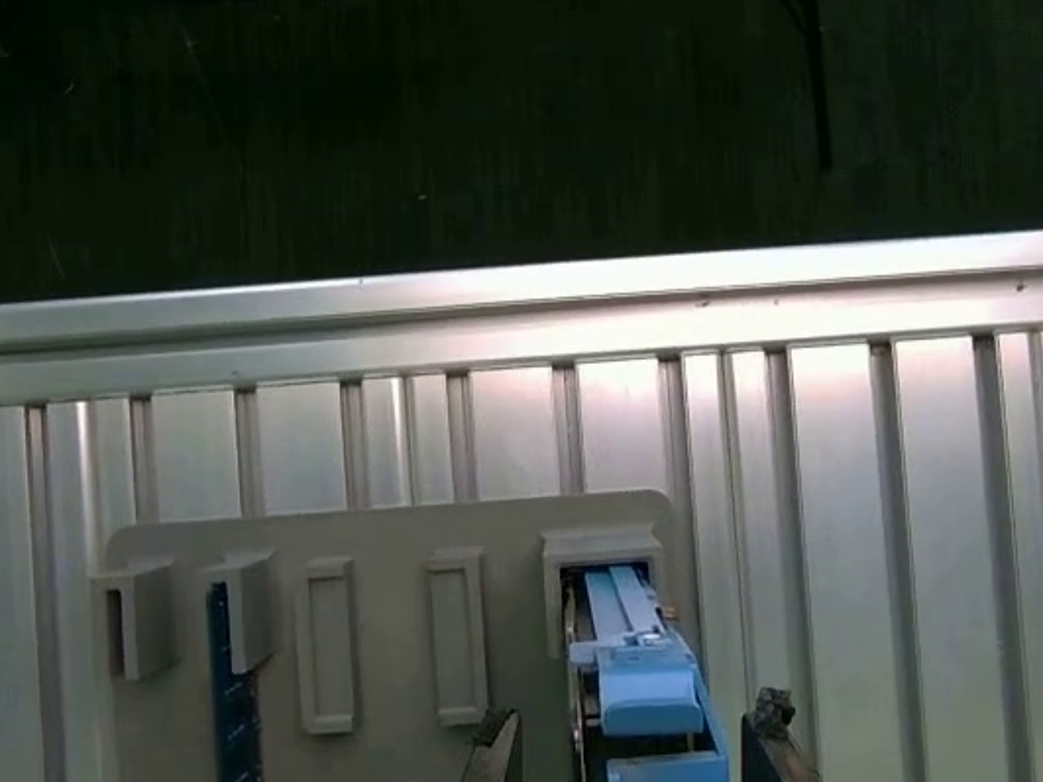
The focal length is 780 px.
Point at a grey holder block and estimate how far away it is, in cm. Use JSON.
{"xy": [454, 570], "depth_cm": 27.1}
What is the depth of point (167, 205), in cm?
108.2
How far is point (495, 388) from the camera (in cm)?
28.8
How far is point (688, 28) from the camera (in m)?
1.10
